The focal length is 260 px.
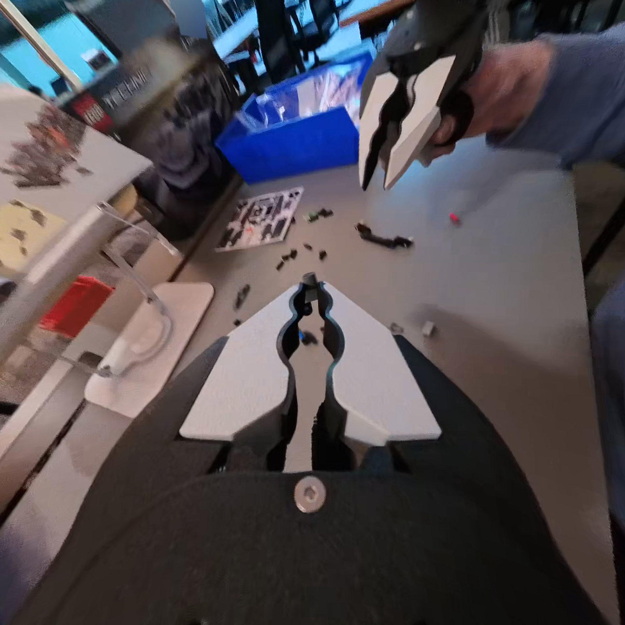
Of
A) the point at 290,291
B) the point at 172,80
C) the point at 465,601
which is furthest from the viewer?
the point at 172,80

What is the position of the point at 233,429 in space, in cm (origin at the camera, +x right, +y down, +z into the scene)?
(-1.9, 2.9, 6.4)

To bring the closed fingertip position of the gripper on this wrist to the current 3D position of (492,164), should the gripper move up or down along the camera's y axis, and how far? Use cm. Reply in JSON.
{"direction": "up", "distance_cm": 19.1}

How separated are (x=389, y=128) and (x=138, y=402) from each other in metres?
0.446

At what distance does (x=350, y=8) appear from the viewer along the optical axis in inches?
50.73

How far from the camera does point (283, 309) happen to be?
109mm

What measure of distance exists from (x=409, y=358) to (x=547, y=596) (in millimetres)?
54

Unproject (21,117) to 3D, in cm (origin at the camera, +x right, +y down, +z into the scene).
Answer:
(-36.9, -24.7, 33.2)

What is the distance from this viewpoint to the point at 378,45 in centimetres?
164.0

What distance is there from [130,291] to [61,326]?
5.701 feet

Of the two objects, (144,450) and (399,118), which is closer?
(144,450)

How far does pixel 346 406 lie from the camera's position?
0.070 meters

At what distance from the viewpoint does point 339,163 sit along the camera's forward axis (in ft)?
1.655

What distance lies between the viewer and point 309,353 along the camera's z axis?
312mm

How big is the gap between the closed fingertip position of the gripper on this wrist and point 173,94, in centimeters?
60.3

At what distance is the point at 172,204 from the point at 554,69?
57.7cm

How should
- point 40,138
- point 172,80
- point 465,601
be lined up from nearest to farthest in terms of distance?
1. point 465,601
2. point 40,138
3. point 172,80

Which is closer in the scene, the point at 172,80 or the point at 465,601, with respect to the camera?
the point at 465,601

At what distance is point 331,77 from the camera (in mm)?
515

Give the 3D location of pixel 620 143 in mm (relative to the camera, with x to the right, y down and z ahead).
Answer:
(294, -162, 251)

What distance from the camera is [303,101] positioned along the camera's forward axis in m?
0.566

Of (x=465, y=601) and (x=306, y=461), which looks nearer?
(x=465, y=601)

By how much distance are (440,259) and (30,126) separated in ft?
1.771

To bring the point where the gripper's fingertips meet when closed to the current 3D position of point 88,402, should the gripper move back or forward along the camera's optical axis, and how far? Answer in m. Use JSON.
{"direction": "forward", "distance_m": 0.259}

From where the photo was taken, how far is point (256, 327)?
0.325 feet

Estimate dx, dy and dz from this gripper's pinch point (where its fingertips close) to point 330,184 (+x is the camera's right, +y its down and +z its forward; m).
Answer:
(0.033, -0.226, 0.341)

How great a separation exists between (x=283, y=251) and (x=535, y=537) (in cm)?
42.2
